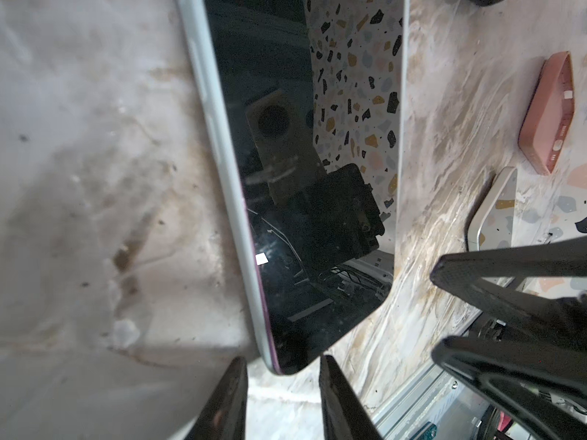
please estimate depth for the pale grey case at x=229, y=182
6.8 centimetres.
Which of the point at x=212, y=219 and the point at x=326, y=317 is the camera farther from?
The point at x=326, y=317.
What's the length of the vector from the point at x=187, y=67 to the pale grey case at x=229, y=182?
2.8 centimetres.
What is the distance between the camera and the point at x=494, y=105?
18.4 centimetres.
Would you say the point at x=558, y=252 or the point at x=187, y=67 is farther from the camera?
The point at x=558, y=252.
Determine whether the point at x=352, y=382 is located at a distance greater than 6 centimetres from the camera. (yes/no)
Yes.
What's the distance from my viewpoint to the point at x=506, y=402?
8.2 centimetres.
